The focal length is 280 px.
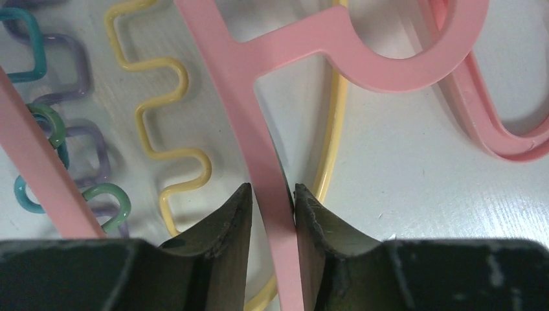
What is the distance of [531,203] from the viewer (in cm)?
17.9

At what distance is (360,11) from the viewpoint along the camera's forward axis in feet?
0.489

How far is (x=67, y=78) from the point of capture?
14.5cm

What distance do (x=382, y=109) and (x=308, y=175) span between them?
0.057 meters

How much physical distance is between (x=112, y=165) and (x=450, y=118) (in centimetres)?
19.8

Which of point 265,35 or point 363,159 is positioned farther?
point 363,159

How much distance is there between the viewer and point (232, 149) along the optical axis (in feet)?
0.519

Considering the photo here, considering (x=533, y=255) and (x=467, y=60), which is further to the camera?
(x=467, y=60)

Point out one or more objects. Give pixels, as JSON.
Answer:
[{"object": "pink hanger", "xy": [259, 116]}]

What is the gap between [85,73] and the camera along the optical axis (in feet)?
0.478

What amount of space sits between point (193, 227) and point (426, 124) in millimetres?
143

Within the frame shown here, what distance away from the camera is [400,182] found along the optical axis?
6.65 inches

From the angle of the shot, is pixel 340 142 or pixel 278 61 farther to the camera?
pixel 340 142

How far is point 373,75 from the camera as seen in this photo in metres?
0.124

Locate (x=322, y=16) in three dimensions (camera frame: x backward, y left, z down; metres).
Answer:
(-0.119, -0.020, -0.060)

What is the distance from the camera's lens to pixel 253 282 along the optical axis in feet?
0.572

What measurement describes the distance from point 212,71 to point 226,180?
6.5 cm

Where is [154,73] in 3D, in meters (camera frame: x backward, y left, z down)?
(-0.148, 0.065, -0.044)
